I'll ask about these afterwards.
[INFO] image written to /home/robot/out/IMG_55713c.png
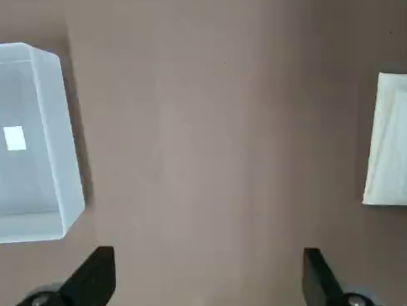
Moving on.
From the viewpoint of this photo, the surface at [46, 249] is 69.5cm away.
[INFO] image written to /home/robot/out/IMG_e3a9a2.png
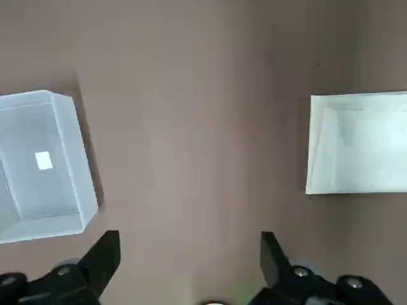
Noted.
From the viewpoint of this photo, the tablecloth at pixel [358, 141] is 61.1cm away.
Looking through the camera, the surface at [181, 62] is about 58.1cm away.
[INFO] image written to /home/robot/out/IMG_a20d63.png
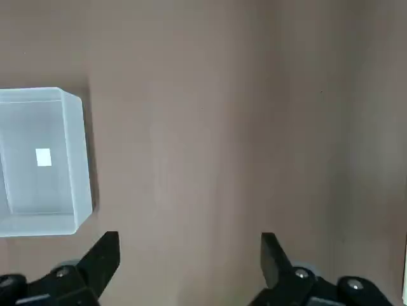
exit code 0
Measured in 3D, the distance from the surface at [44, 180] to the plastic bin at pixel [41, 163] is 4.7cm.
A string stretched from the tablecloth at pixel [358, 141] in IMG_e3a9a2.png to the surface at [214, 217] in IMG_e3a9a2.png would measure 41.1cm.
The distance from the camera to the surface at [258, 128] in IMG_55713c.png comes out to 60.2cm.
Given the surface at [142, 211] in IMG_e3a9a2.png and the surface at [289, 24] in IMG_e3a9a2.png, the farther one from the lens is the surface at [142, 211] in IMG_e3a9a2.png.
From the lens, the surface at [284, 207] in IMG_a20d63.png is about 64.5cm away.
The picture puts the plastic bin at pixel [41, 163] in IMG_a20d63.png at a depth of 62.9cm.
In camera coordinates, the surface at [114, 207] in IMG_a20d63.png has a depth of 64.6cm.
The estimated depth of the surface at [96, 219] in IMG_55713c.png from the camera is 67.0cm.
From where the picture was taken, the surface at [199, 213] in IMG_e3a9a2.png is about 65.6cm away.
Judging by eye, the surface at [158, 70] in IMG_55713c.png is 59.3cm from the camera.
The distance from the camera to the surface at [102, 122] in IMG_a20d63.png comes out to 61.7cm.
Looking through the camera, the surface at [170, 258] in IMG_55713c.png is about 67.7cm away.
